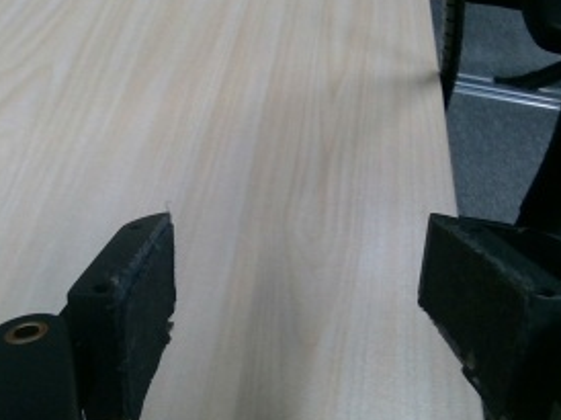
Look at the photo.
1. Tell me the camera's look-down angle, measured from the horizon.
54 deg.
